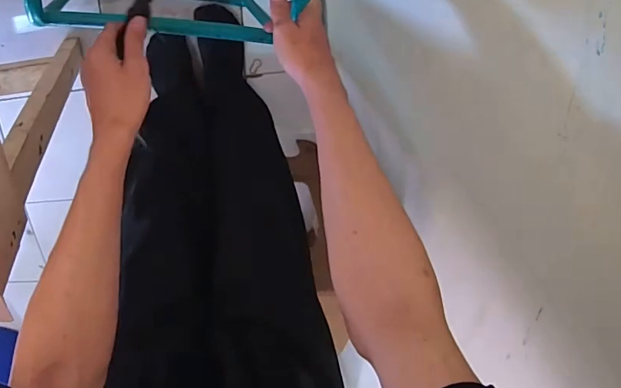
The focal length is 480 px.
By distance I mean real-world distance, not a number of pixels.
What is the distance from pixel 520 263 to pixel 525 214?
55 millimetres

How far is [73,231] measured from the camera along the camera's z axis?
37.0cm

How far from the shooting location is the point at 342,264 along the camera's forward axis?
0.38 metres

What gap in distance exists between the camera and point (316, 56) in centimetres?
47.5

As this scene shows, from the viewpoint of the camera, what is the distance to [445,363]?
29.7 cm

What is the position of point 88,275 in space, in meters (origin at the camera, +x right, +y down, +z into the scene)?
(-0.178, 0.071, 0.356)

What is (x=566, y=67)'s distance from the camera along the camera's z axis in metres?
0.37

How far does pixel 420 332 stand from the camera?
0.32 metres

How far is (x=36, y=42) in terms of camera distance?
32.33 inches

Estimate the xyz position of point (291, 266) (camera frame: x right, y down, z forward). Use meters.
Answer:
(-0.023, 0.096, 0.626)

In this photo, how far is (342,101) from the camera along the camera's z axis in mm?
455

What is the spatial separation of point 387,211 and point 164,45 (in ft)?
2.37

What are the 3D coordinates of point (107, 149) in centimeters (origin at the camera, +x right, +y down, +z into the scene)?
(-18.6, -4.0, 40.6)

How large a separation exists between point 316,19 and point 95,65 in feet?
0.81

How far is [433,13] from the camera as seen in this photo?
568 millimetres
